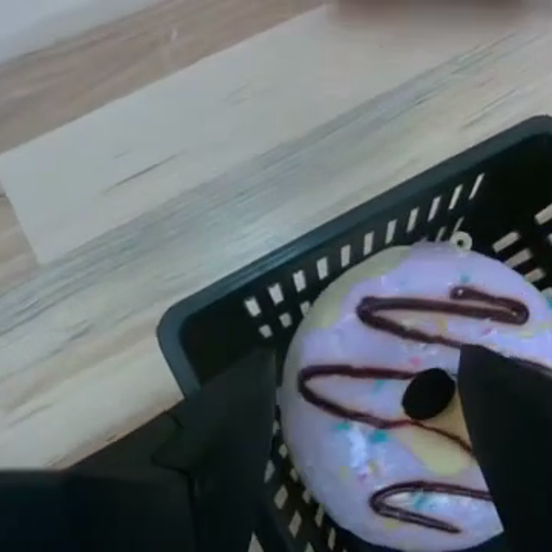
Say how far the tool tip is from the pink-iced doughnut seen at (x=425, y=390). ~2.1 cm
